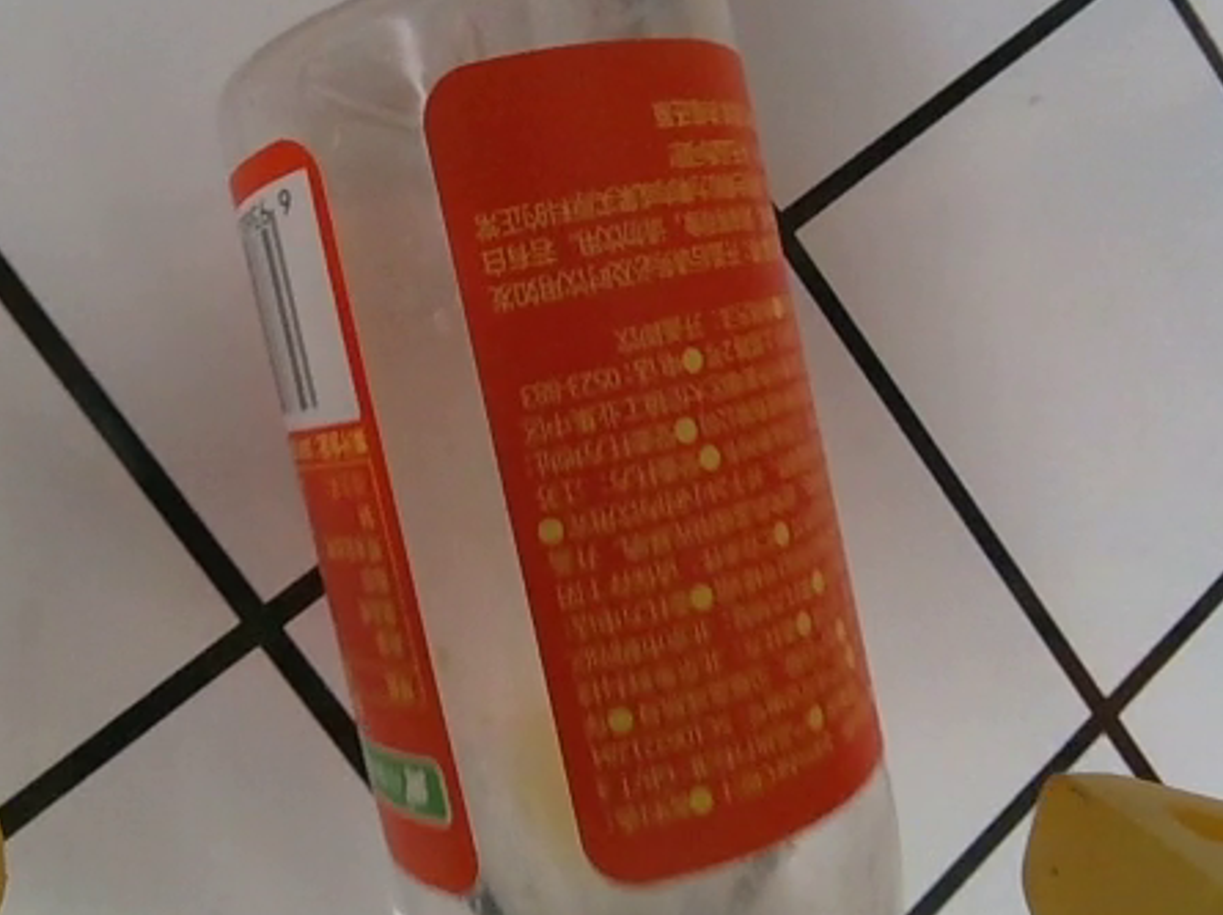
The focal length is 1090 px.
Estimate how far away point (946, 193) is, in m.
0.183
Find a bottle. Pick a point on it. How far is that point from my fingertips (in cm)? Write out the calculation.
Where the fingertips would meet: at (513, 825), depth ≈ 9.4 cm
Bottle: at (507, 215), depth ≈ 9.5 cm
Ahead = object depth - fingertip depth = 9.5 - 9.4 = 0.1 cm
Right of the fingertips ≈ -0.1 cm
Down from the fingertips ≈ -5.3 cm
Total distance = √(ahead² + right² + down²) = √(0.1² + (-0.1)² + (-5.3)²) = 5.3 cm
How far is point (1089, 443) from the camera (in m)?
0.187
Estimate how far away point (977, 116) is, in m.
0.187
